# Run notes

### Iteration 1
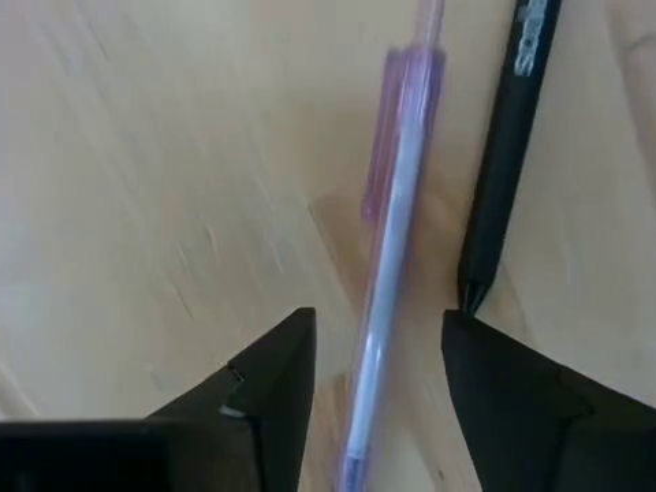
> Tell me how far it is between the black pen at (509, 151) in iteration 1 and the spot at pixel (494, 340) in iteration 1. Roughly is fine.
6 centimetres
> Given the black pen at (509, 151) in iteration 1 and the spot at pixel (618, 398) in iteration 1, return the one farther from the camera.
the black pen at (509, 151) in iteration 1

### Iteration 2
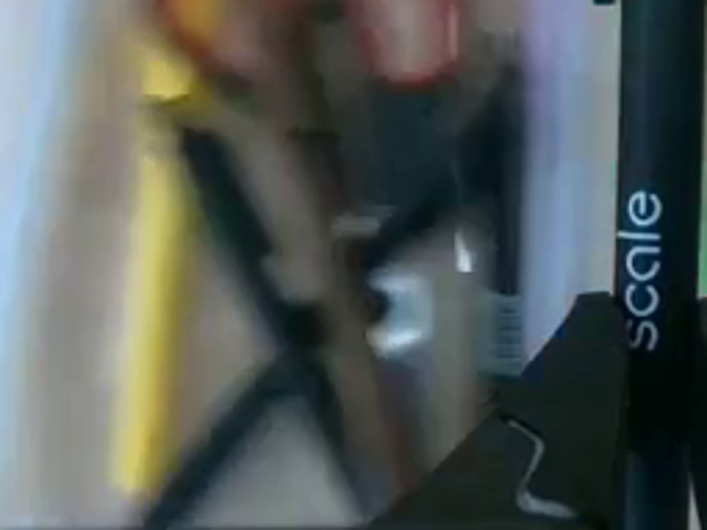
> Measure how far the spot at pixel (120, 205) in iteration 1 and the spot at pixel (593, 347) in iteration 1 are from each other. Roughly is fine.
14 centimetres
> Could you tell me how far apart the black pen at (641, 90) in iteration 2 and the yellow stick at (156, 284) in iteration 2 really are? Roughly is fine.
17 centimetres
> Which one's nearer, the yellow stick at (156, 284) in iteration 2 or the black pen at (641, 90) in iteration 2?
the black pen
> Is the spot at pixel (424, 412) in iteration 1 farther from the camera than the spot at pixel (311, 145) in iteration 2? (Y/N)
N
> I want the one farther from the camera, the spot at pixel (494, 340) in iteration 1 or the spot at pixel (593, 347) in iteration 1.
the spot at pixel (593, 347) in iteration 1
